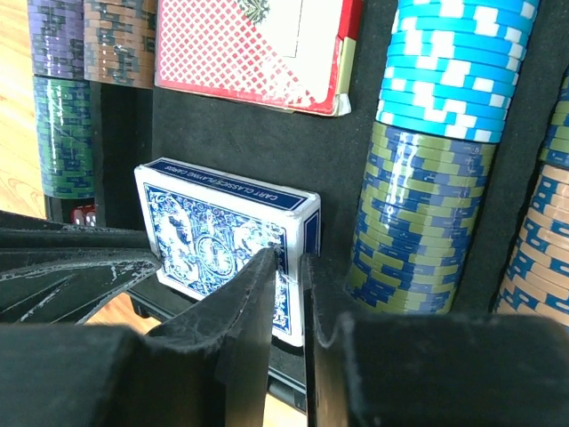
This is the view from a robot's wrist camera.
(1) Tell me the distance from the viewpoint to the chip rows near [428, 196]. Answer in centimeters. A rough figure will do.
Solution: 11 cm or so.
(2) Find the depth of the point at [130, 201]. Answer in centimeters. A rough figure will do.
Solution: The depth is 24 cm.
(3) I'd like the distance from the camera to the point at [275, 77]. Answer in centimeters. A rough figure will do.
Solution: The depth is 14 cm.
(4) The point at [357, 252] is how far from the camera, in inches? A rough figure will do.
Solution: 5 in from the camera.
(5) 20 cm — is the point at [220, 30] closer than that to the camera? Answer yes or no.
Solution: Yes.
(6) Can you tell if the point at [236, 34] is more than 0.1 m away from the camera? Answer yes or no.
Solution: Yes.
